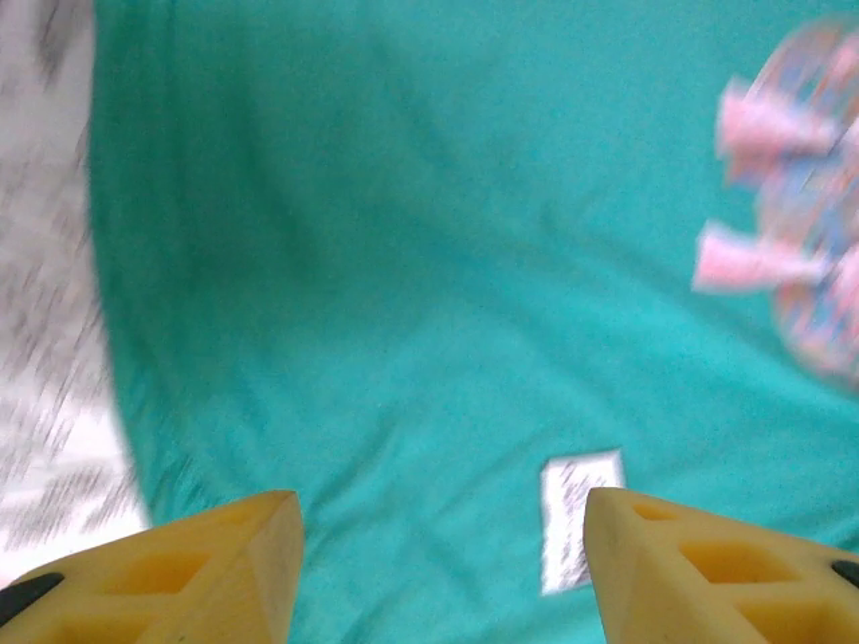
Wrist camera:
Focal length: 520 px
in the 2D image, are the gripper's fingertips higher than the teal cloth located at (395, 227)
no
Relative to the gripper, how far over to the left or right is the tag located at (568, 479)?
right by 4.7 cm
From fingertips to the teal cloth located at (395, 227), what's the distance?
9.6 cm
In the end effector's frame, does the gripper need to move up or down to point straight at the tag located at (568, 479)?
down
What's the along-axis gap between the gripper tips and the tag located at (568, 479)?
7.8 cm
